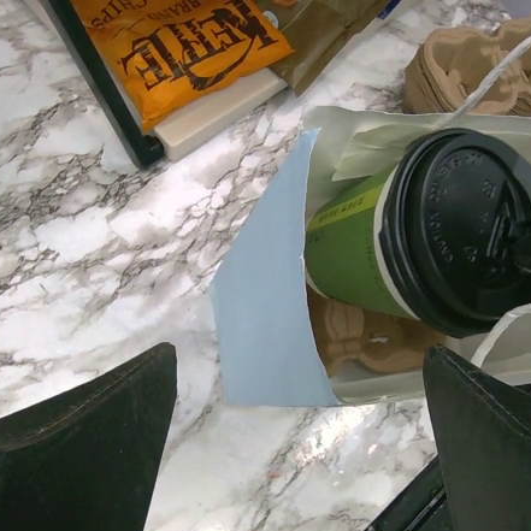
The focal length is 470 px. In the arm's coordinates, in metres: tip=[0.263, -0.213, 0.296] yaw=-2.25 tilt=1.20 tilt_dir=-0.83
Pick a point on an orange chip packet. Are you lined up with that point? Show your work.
Orange chip packet: at (173, 53)
Going straight down, the gripper lands at: (199, 409)
Gap right in the image ≈ -0.051 m
Gap up in the image ≈ 0.289 m
Image right, in the arm's axes = (cos(yaw), sin(yaw)) = (cos(-2.25), sin(-2.25)) = (-0.628, -0.778)
Image up, in the arm's axes = (-sin(yaw), cos(yaw)) = (0.778, -0.628)
Move = gap right × image right + gap up × image up = -0.051 × (-0.628, -0.778) + 0.289 × (0.778, -0.628) = (0.257, -0.142) m
Target = tip + move = (0.263, -0.213) + (0.257, -0.142) = (0.520, -0.355) m
Distance to move = √(0.257² + (-0.142)²) = 0.294 m
Lined up (within 0.02 m)? 0.294 ≥ 0.02, so no
